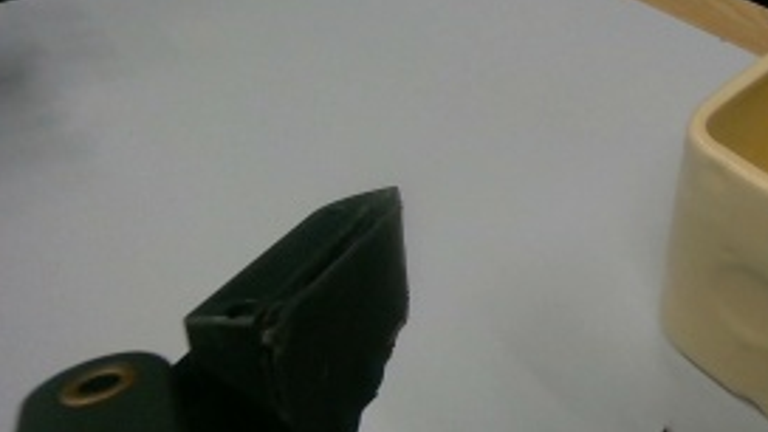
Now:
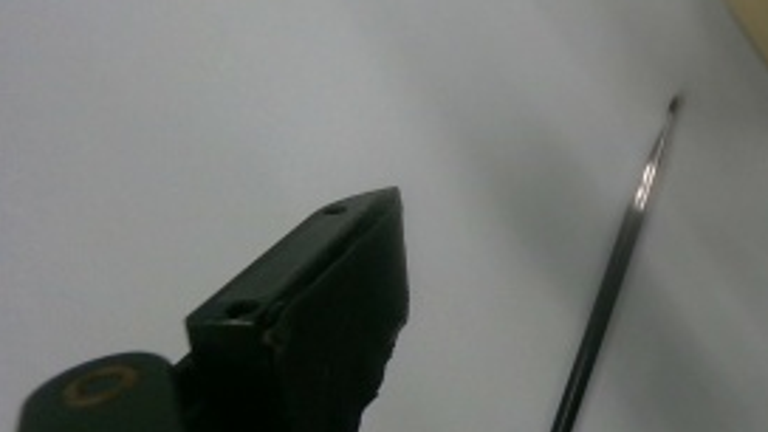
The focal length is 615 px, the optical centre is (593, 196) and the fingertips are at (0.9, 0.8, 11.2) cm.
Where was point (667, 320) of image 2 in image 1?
out of view
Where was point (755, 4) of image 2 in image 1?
[699, 339]
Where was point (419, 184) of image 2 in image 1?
out of view
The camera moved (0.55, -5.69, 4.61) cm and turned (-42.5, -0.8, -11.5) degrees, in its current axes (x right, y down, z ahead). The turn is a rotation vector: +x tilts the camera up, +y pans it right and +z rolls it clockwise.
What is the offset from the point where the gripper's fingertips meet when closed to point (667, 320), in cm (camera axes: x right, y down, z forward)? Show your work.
Match in image 1: out of view, so can't triangulate
Depth by eye ≈ 18.6 cm
Right of the camera = (x − centre x) × depth ÷ focal length = (667 − 593) × 18.6 ÷ 615 = 2.2 cm
Down from the camera = (y − centre y) × depth ÷ focal length = (320 − 196) × 18.6 ÷ 615 = 3.8 cm
Offset = (right, down, depth) − fingertips = (2.2, 3.8, 18.6) − (0.9, 0.8, 11.2) = (1.3, 3.0, 7.4) cm
Is that point where the fingertips would close? no
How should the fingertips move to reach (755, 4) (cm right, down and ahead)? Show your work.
Match in image 1: (699, 339)
Lens distortion: small
Corrected for the turn = (699, 339) rotated by (42.5, 0.8, 11.5) degrees = (737, -124)
Disparity in y = -124 − 4 = -128 px
Pixels from centre = -124 − 196 = -320 px
Depth = (focal length × move down − pixels from centre × move ahead) ÷ disparity = (615 × (-5.69) − (-320) × 4.61) ÷ (-128) = (-3499.35 − (-1475.2)) ÷ (-128) = -2024.15 ÷ (-128) = 15.8 cm
Right of the camera = (x − centre x) × depth ÷ focal length = (755 − 593) × 15.8 ÷ 615 = 4.2 cm
Down from the camera = (y − centre y) × depth ÷ focal length = (4 − 196) × 15.8 ÷ 615 = -4.9 cm
Offset = (right, down, depth) − fingertips = (4.2, -4.9, 15.8) − (0.9, 0.8, 11.2) = (3.3, -5.7, 4.6) cm
Is that point where the fingertips would close? no
